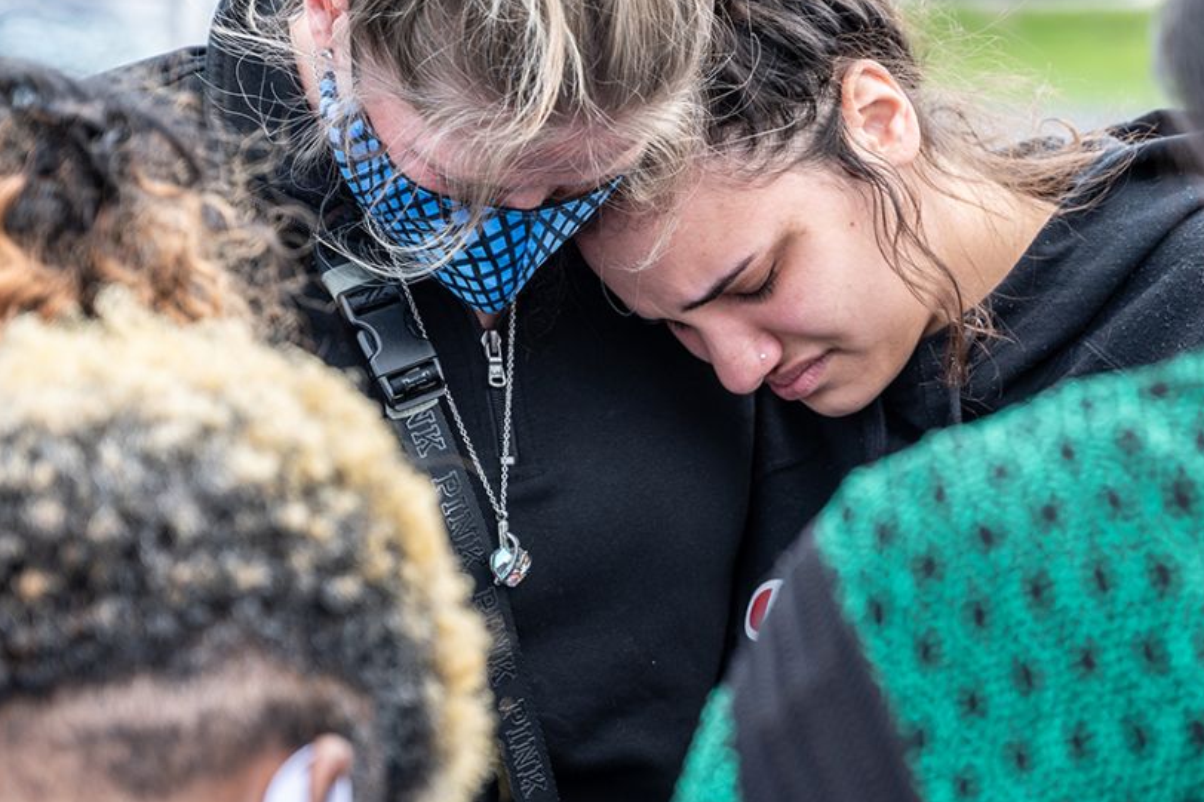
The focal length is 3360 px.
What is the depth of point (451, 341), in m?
1.66
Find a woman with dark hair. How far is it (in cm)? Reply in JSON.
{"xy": [902, 233], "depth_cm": 172.9}
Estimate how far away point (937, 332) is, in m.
1.75
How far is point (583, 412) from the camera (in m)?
1.68
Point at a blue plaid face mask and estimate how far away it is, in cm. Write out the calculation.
Position in the image: (447, 220)
Opposite edges: (319, 114), (538, 266)
Size in pixels = sqrt((538 - 319)**2 + (266 - 114)**2) = 267 px
Actual size ~ 12.9 cm
Depth = focal length * actual size / size in pixels = 3360 * 12.9 / 267 = 162.3 cm
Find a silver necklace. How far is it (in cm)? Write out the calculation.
Position in the image: (495, 498)
Opposite edges: (408, 283), (515, 586)
Size in pixels = sqrt((515 - 408)**2 + (586 - 283)**2) = 321 px
Actual size ~ 15.6 cm
Depth = focal length * actual size / size in pixels = 3360 * 15.6 / 321 = 163.3 cm
